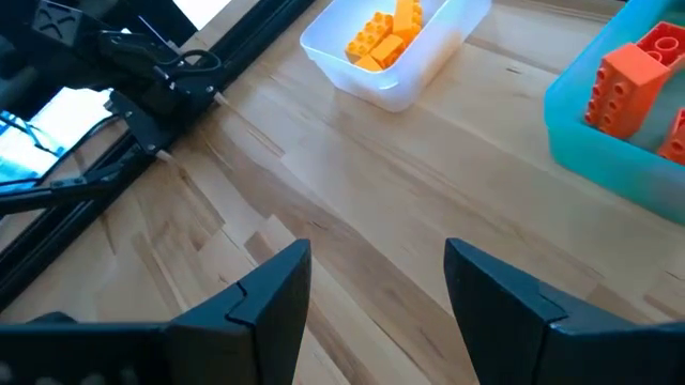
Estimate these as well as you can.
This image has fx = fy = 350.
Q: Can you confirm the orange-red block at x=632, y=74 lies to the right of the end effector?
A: Yep.
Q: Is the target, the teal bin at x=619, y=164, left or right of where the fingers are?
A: Right for the teal bin at x=619, y=164.
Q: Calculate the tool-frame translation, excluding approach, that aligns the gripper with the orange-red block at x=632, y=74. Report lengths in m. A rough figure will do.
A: Go 0.17 meters right and 0.05 meters up.
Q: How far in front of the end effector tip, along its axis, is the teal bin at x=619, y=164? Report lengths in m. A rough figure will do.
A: Approximately 0.11 meters.
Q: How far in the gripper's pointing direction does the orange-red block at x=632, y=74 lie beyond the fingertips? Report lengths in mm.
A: About 133 millimeters along the axis.
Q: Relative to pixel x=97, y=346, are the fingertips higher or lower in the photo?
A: In the photo, the fingertips appear higher than pixel x=97, y=346.
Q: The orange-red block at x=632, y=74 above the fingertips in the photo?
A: Yep.
